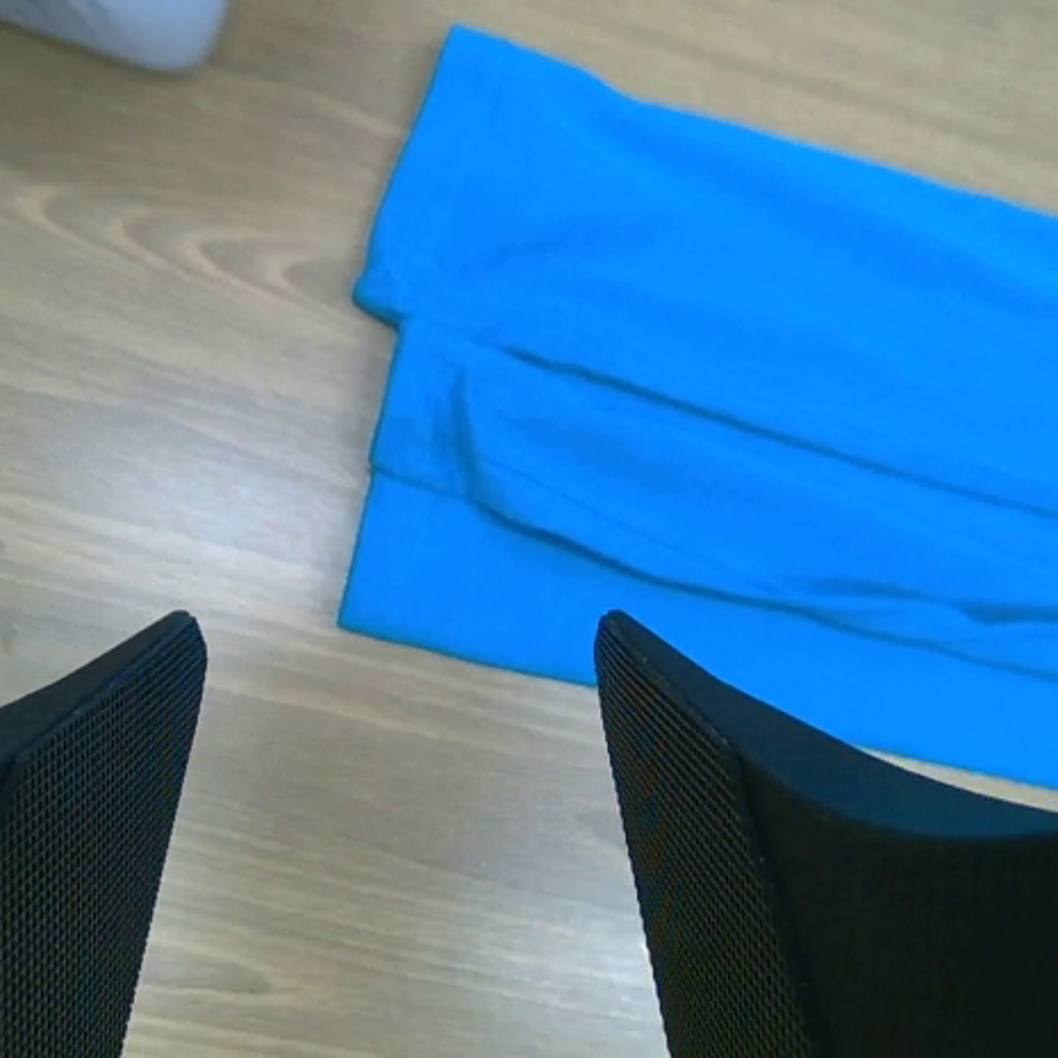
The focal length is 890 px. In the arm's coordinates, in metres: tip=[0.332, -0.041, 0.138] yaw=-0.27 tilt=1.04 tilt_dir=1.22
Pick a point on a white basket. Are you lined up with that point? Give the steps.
White basket: pixel (155, 17)
Spot straight below the gripper: (362, 635)
Error right in the picture ≈ -0.058 m
Error up in the picture ≈ 0.164 m
Picture right, in the arm's axes = (cos(yaw), sin(yaw)) = (cos(-0.27), sin(-0.27)) = (0.964, -0.267)
Picture up, in the arm's axes = (-sin(yaw), cos(yaw)) = (0.267, 0.964)
Move = error right * picture right + error up * picture up = -0.058 * (0.964, -0.267) + 0.164 * (0.267, 0.964) = (-0.012, 0.174) m
Goal = tip + move = (0.332, -0.041) + (-0.012, 0.174) = (0.320, 0.133) m
Length of the move = sqrt((-0.012)^2 + 0.174^2) = 0.174 m
Lined up (within 0.02 m)? 0.174 >= 0.02, so no
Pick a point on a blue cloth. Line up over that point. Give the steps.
Blue cloth: pixel (797, 403)
Spot straight below the gripper: (362, 635)
Error right in the picture ≈ 0.145 m
Error up in the picture ≈ 0.076 m
Picture right, in the arm's axes = (cos(yaw), sin(yaw)) = (cos(-0.27), sin(-0.27)) = (0.964, -0.267)
Picture up, in the arm's axes = (-sin(yaw), cos(yaw)) = (0.267, 0.964)
Move = error right * picture right + error up * picture up = 0.145 * (0.964, -0.267) + 0.076 * (0.267, 0.964) = (0.160, 0.035) m
Goal = tip + move = (0.332, -0.041) + (0.160, 0.035) = (0.492, -0.006) m
Length of the move = sqrt(0.160^2 + 0.035^2) = 0.164 m
Lined up before moving (within 0.02 m)? 0.164 >= 0.02, so no
